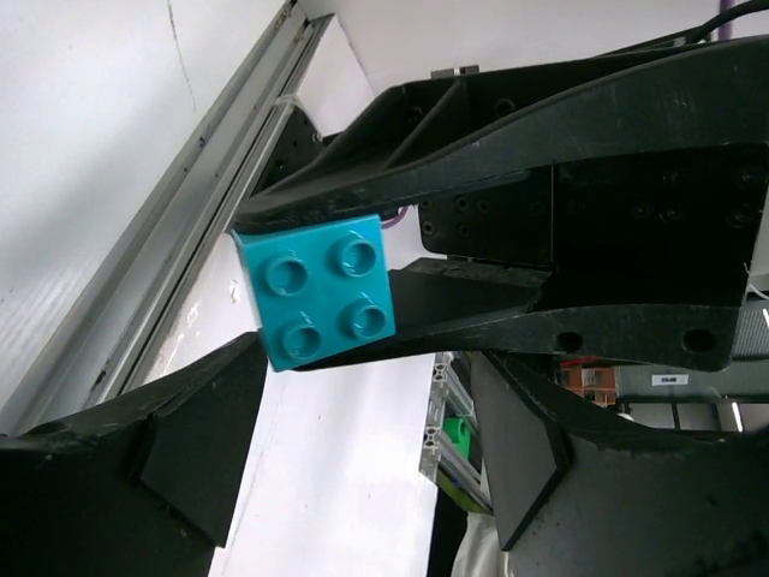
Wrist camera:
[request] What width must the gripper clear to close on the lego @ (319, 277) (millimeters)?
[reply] 30 mm
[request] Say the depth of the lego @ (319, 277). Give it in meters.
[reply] 0.107 m
